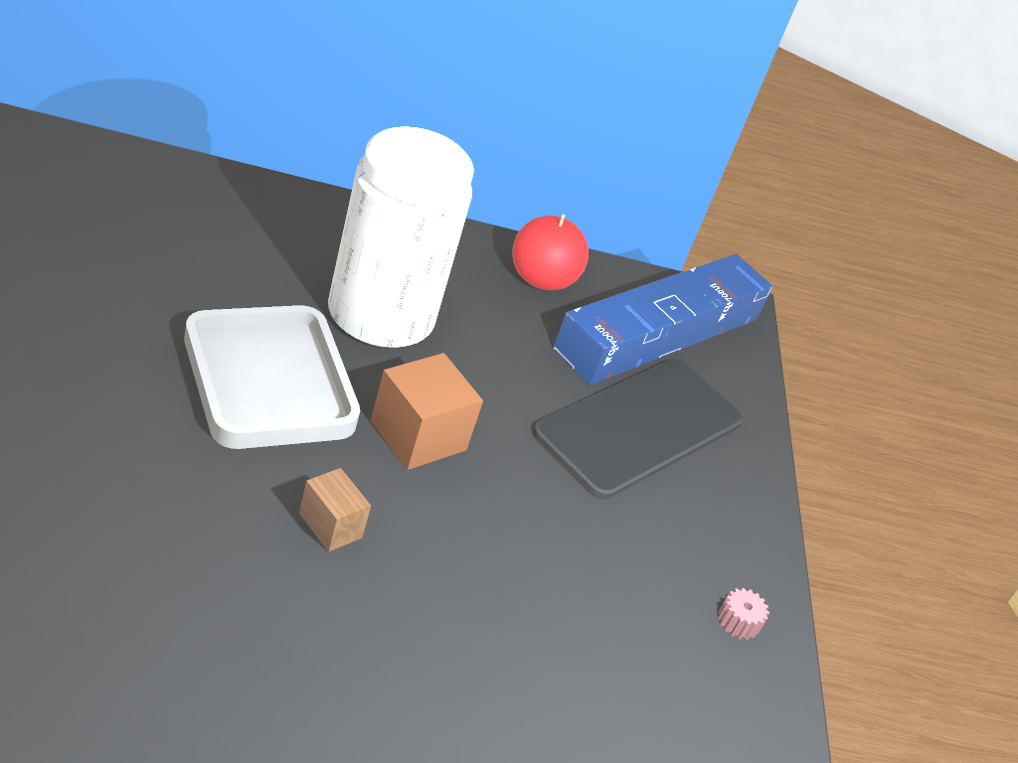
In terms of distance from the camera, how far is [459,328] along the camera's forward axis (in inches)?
41.06

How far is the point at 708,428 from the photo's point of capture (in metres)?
1.02

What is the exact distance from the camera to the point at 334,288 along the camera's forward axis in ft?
3.27

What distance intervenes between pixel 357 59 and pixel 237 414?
0.63 metres

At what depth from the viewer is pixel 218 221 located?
1.06 m

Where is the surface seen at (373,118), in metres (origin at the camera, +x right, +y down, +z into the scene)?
(-0.145, -0.281, 1.482)

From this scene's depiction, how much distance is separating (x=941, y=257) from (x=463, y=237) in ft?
7.12

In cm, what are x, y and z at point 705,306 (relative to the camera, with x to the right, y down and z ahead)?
(15.3, -5.8, 107.6)

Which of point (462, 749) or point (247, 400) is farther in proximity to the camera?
point (247, 400)

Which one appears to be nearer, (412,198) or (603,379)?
(412,198)

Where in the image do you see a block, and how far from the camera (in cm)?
(334, 509), 84.3 cm

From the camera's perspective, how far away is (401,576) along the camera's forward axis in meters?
0.86

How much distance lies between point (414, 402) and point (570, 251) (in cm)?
22.9

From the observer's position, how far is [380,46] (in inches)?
56.05

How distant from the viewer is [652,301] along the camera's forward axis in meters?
1.06

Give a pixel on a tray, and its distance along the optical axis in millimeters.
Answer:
(269,377), 951 millimeters

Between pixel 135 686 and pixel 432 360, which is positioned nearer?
pixel 135 686

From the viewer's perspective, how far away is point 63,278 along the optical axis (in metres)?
0.97

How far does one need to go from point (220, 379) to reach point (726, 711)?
0.40 meters
